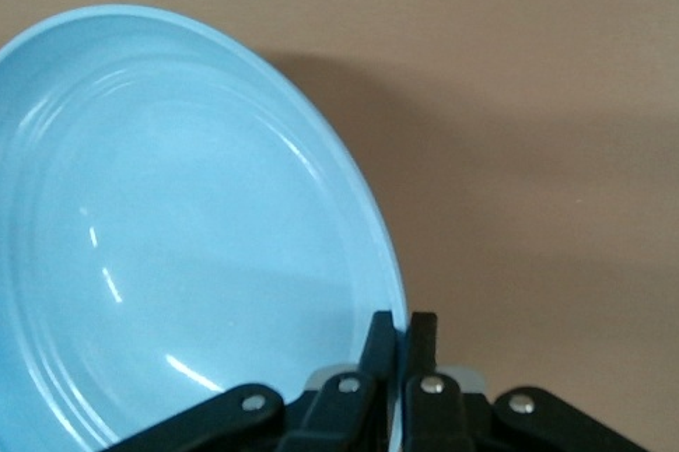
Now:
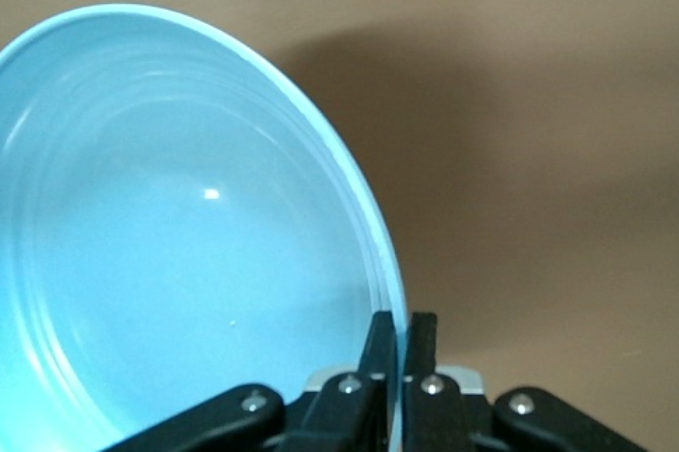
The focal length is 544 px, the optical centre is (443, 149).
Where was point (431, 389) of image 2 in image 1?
on the gripper
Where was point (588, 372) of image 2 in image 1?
out of view
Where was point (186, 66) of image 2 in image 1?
moved
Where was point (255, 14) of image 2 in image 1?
out of view
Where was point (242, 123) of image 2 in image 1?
moved
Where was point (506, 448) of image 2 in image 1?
on the gripper
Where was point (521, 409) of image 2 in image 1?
on the gripper
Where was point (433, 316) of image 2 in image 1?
on the gripper
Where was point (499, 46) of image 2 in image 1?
out of view
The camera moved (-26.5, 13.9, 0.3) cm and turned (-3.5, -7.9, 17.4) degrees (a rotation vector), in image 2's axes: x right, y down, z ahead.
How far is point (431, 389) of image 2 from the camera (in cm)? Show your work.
In image 1: it moves with the camera, so can't triangulate
Estimated depth ≈ 11.5 cm
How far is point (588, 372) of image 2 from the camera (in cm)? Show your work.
In image 1: out of view, so can't triangulate
Estimated depth ≈ 34.3 cm
